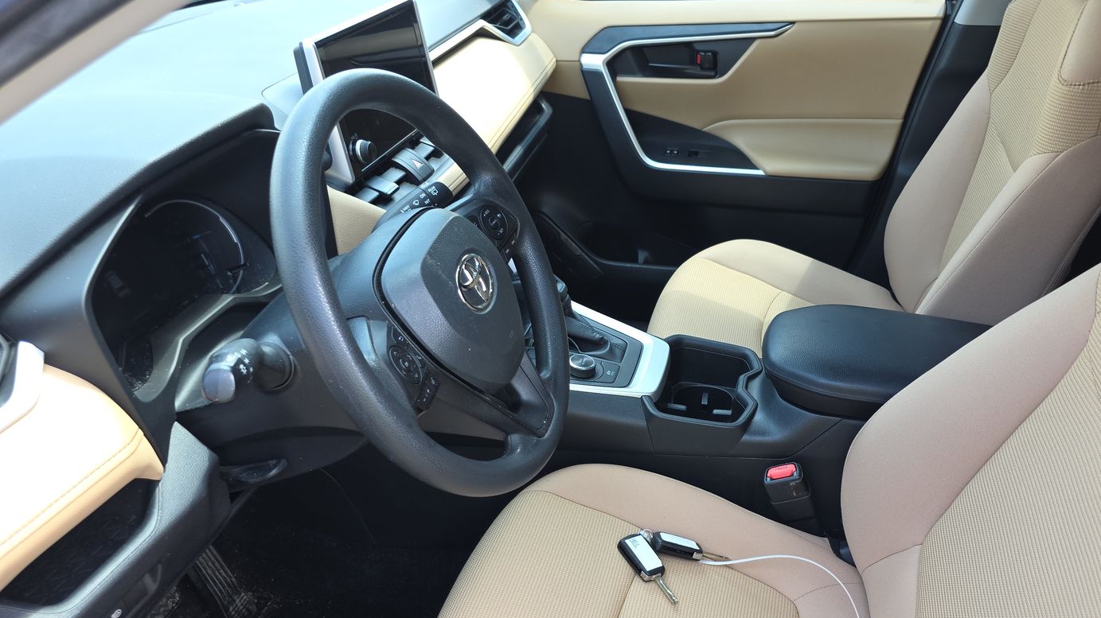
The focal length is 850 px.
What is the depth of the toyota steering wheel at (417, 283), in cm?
74.2
